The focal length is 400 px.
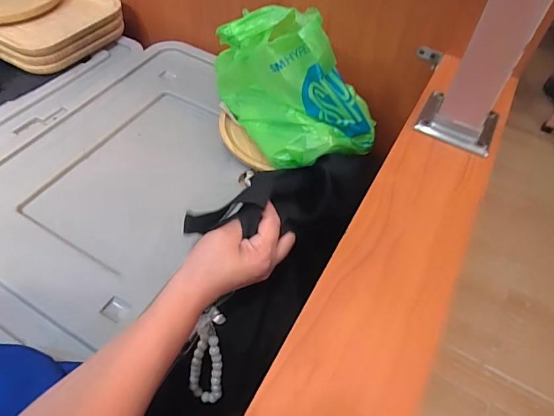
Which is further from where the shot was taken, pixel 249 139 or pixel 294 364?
pixel 249 139

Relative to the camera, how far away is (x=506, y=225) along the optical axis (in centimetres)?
149.9

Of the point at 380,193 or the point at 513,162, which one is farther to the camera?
the point at 513,162

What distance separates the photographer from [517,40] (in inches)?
14.73

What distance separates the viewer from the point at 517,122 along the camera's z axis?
172.1cm

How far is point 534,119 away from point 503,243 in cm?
69.2

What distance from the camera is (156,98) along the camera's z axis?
73.5 cm

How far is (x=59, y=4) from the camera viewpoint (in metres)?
0.80

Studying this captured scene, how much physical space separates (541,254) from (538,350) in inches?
14.01

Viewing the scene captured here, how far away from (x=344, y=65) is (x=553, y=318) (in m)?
1.16

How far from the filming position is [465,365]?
3.942 feet

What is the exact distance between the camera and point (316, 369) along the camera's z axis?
314 mm

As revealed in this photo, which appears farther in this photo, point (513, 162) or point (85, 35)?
point (513, 162)

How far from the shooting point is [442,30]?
62.3 cm

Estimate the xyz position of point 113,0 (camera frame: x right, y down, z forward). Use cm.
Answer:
(-34.6, -43.9, 81.7)

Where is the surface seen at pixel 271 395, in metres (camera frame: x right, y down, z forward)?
(-0.004, 0.135, 0.303)

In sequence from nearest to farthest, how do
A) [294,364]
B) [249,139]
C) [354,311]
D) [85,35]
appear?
[294,364] → [354,311] → [249,139] → [85,35]

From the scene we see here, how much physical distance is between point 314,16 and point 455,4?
25.8cm

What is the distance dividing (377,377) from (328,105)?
0.36m

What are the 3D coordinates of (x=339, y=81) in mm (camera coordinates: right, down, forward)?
(88, -179, 547)

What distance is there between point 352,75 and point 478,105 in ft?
1.20

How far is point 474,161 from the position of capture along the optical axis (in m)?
0.46

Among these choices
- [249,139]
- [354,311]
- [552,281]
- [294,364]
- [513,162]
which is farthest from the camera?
[513,162]
